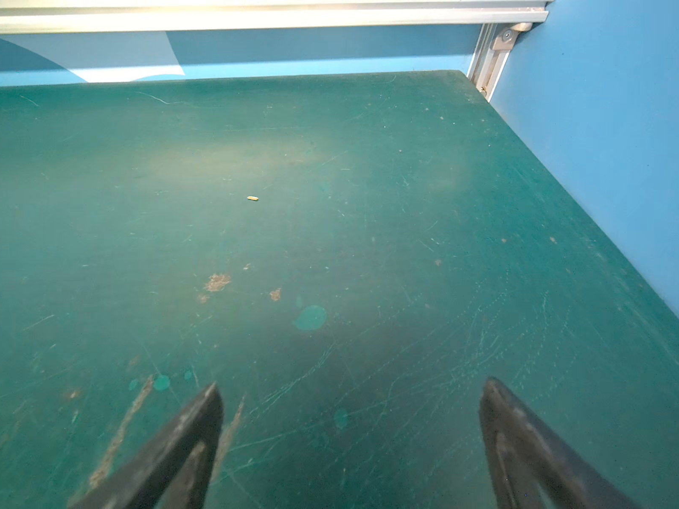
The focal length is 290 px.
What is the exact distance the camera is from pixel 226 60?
0.353 m

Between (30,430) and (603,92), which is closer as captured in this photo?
(30,430)

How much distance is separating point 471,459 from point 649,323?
15.0cm

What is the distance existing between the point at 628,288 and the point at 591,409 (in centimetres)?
9.5

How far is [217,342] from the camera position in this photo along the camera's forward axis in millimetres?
173

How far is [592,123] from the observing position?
262 mm

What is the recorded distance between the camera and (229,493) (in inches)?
5.39

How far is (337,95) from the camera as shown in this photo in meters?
0.335

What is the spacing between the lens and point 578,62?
27.3 cm

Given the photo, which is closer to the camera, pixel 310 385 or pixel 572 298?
pixel 310 385

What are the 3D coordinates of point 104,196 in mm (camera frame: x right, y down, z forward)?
(-193, -46, 236)

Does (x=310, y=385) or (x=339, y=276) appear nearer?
(x=310, y=385)

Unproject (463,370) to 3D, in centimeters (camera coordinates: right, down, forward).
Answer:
(7.1, 6.1, 16.7)

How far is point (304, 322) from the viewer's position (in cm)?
18.0

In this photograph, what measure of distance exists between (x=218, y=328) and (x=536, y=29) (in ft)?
1.501

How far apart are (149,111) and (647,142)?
469 mm

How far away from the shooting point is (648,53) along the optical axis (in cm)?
21.7

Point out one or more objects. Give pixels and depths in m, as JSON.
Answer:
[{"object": "tiny tan crumb", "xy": [252, 198], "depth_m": 0.237}]
